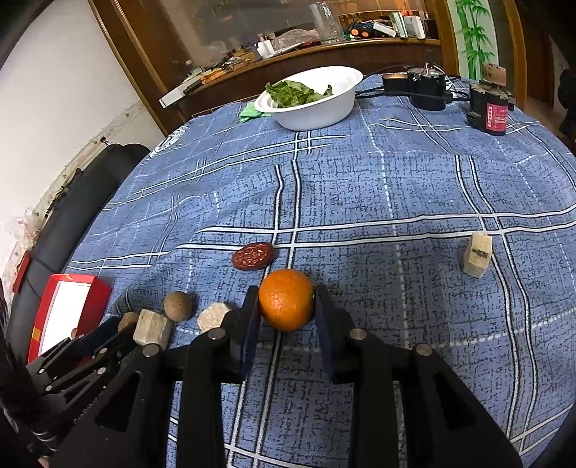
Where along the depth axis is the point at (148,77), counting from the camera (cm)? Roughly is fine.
Approx. 82 cm

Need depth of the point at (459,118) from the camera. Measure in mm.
Approx. 177 mm

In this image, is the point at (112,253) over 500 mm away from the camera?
No

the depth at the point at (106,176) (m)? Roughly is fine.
Approx. 0.83 m

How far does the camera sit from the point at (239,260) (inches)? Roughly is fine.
Approx. 5 in

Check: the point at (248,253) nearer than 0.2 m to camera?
Yes

